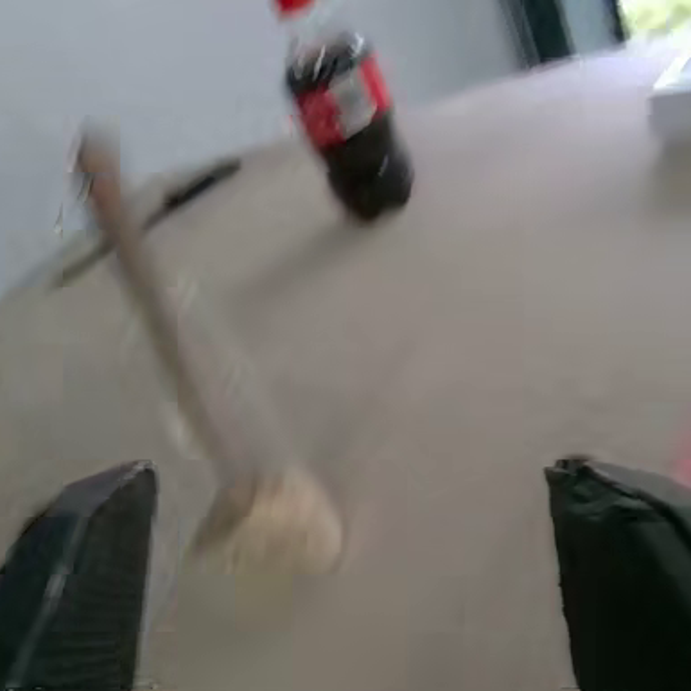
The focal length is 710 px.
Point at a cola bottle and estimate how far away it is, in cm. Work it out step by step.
Pixel: (334, 79)
Endpoints: (300, 118), (386, 88)
Apparent size = √((386 − 300)² + (118 − 88)²) = 91 px
Real size ≈ 6.1 cm
Distance = focal length × real size / apparent size = 710 × 6.1 / 91 = 47.6 cm
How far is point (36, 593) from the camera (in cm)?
6.6
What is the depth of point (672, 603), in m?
0.066
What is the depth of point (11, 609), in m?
0.064
